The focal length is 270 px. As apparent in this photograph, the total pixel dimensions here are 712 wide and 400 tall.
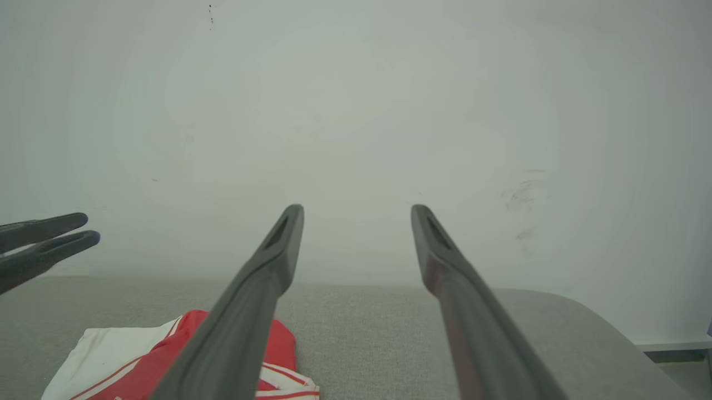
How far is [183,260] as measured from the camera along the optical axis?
700mm

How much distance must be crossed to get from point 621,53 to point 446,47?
0.343 metres

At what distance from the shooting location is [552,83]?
0.526m

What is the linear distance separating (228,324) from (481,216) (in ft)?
2.044

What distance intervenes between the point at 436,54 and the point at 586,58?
0.958 ft

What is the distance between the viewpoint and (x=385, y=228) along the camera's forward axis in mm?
629

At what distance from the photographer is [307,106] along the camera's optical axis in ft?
1.908

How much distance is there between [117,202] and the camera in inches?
26.77

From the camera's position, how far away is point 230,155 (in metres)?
0.623

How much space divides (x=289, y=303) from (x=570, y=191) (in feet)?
2.008

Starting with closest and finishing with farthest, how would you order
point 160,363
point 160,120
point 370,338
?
point 160,363
point 370,338
point 160,120

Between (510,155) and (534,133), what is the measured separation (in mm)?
63

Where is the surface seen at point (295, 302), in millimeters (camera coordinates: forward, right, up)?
(421, -92, -165)

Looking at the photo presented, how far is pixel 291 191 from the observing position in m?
0.629

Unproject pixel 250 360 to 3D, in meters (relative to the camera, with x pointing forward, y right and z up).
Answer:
(0.064, -0.025, -0.039)

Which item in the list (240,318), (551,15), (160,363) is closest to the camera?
(240,318)

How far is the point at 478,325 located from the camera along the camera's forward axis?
0.063 metres

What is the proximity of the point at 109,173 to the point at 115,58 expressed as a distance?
27.7 cm

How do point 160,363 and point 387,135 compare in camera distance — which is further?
point 387,135

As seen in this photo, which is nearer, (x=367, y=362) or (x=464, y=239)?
(x=367, y=362)

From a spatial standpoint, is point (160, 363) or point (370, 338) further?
point (370, 338)

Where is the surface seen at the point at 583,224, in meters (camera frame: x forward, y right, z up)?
(0.585, 0.509, -0.061)

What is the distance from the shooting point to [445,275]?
3.05 inches
